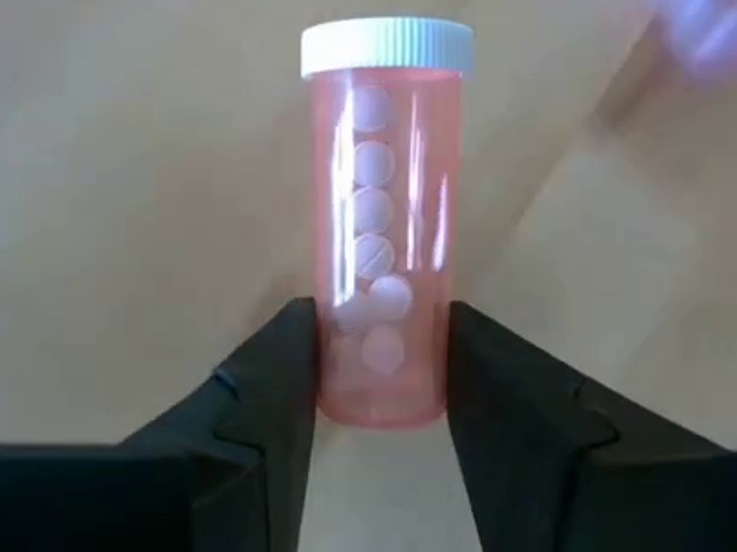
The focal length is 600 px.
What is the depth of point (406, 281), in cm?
9.6
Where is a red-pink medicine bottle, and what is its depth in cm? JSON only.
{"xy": [385, 65], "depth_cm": 9.0}
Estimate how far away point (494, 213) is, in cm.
13.6
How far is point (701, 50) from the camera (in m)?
0.15
